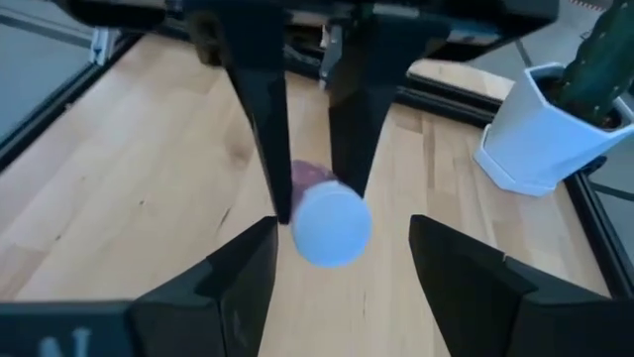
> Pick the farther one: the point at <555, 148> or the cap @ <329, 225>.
The point at <555, 148> sits farther back.
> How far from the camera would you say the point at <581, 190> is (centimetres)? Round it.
It's about 48 cm away.
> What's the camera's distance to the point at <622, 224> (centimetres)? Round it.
181 cm, roughly.
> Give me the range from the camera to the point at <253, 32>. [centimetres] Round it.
10 cm or so.
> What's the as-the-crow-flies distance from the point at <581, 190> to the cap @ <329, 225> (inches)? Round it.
I'd say 22 in.
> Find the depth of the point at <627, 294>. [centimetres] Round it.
About 38 cm from the camera.
